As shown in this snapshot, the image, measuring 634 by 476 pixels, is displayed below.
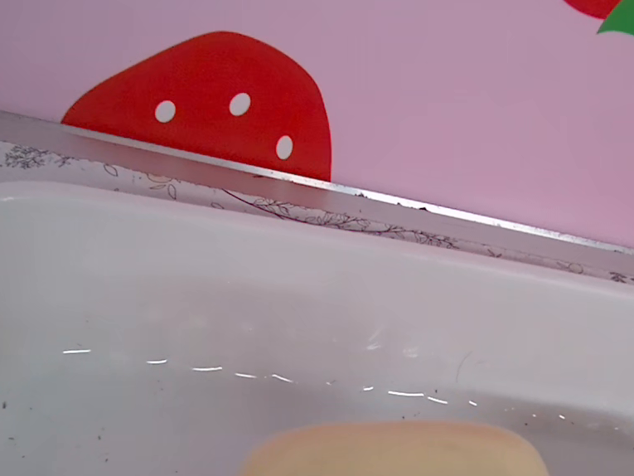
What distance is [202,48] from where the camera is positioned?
33.0cm

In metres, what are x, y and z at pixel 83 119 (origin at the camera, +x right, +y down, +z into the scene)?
(-0.134, -0.061, 0.375)

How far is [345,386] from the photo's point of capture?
240 mm

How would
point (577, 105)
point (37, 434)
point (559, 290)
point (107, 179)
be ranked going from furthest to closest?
point (107, 179), point (577, 105), point (37, 434), point (559, 290)

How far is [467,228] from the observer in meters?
0.321

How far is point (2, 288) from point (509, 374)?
19.8cm

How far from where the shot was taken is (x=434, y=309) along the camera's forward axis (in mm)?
215

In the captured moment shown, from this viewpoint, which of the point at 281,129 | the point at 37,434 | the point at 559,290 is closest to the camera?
the point at 559,290

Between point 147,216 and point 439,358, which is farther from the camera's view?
point 439,358

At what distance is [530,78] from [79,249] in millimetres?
229

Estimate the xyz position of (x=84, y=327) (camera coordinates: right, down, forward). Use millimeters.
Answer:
(-90, 35, 237)

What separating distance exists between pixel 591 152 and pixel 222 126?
0.713 ft

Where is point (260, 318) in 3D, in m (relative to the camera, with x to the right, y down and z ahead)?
(-0.021, 0.032, 0.229)

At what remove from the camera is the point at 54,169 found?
328 millimetres

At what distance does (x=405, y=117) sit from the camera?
330 millimetres

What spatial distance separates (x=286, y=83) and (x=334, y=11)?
0.047 meters

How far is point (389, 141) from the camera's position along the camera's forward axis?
1.116 ft

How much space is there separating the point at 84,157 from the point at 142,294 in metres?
0.135

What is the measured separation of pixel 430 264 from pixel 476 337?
42 mm

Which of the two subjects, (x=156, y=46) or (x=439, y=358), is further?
(x=156, y=46)

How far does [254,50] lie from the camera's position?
1.064 ft

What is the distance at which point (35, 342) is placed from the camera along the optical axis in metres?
0.237
